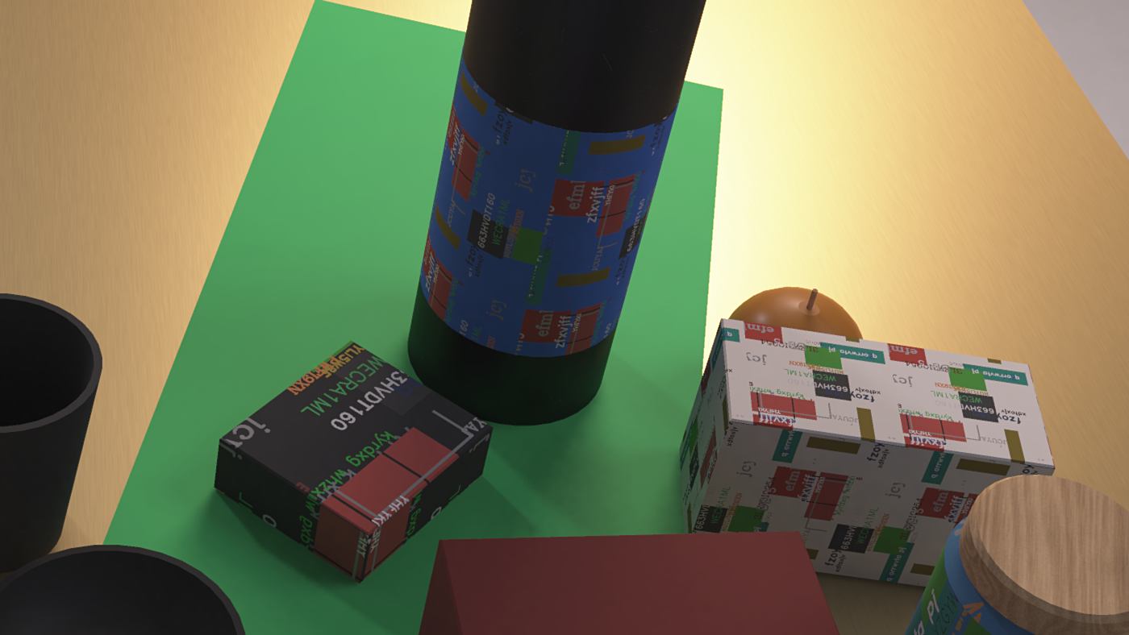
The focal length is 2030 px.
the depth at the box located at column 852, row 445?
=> Around 78.7 centimetres.
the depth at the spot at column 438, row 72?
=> Around 106.0 centimetres.
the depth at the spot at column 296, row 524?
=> Around 78.6 centimetres.
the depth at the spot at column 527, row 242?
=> Around 80.3 centimetres.
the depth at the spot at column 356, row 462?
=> Around 79.1 centimetres.
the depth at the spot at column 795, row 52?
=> Around 114.6 centimetres.
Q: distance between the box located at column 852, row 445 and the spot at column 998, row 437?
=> Around 6.1 centimetres.
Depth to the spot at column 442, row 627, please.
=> Around 69.8 centimetres.
